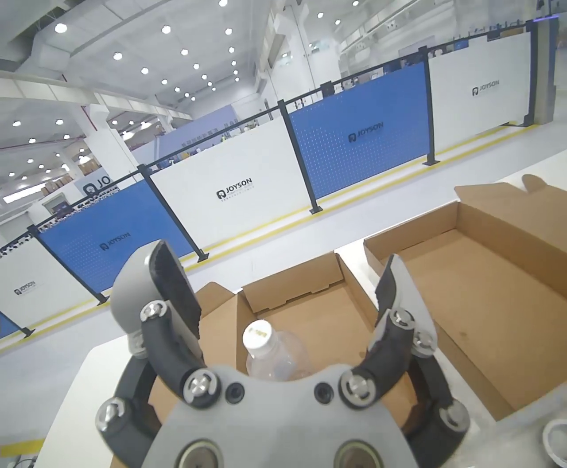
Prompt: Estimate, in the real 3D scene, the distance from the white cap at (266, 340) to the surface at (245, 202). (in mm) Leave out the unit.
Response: 2338

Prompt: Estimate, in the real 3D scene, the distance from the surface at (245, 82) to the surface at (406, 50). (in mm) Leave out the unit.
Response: 2899

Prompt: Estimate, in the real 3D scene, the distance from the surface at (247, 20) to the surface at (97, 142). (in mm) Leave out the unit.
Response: 3293

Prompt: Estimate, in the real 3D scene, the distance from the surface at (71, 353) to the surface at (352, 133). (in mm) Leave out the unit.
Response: 3699

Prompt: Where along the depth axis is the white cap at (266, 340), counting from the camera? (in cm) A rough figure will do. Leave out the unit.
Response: 19

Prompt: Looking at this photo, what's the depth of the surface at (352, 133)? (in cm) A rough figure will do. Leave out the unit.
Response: 219

